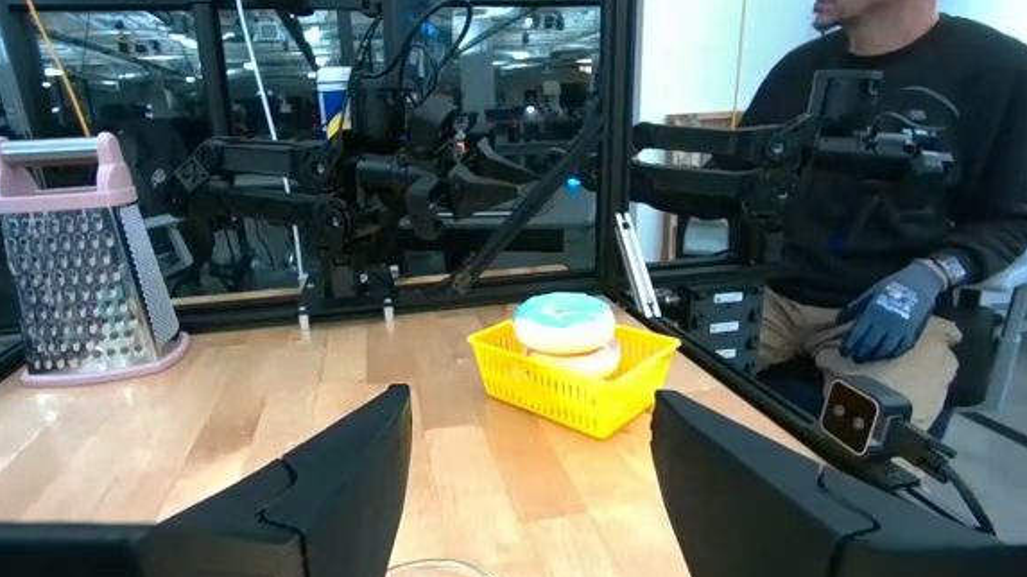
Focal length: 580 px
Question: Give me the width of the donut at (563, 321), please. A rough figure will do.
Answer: 8 cm

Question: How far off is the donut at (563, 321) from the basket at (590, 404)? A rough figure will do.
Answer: 7 cm

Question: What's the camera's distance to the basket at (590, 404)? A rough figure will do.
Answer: 45 cm

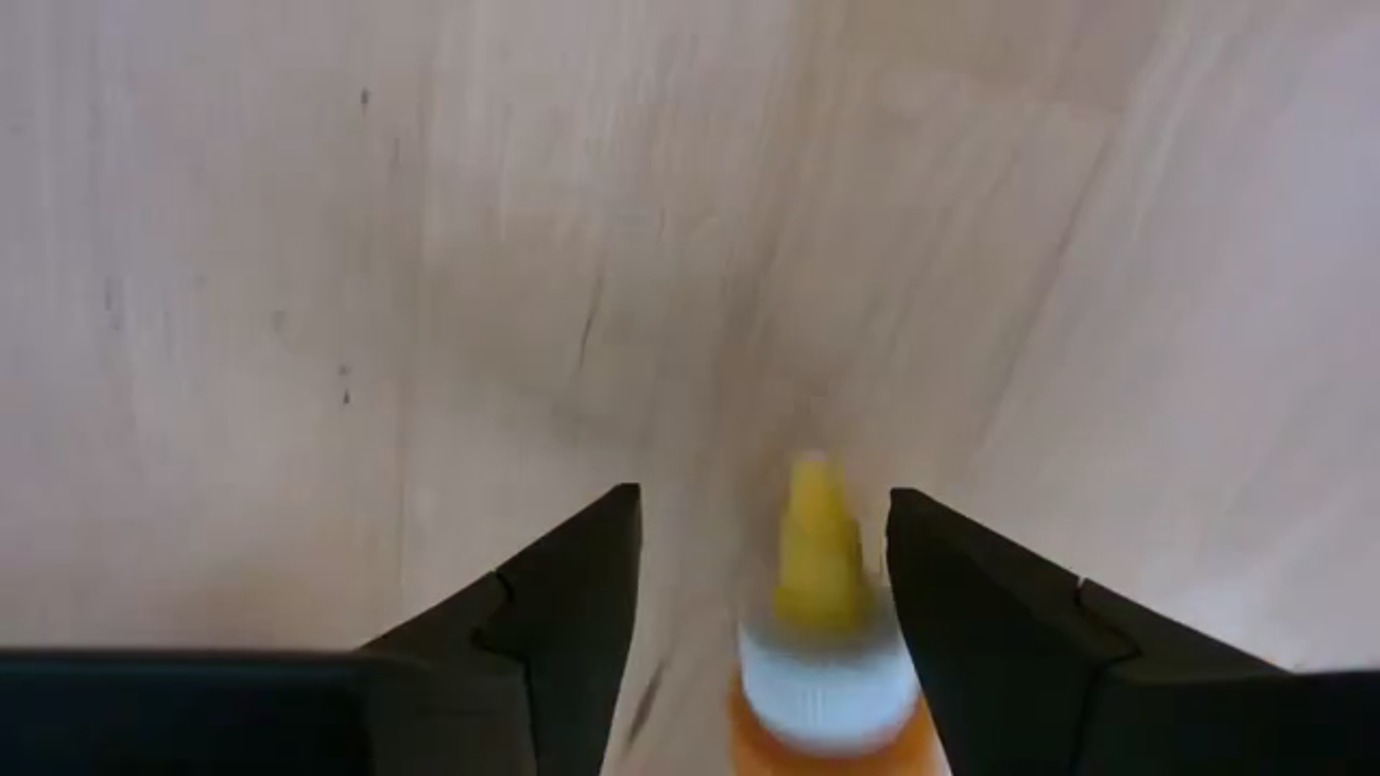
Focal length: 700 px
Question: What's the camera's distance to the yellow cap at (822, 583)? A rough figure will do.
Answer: 11 cm

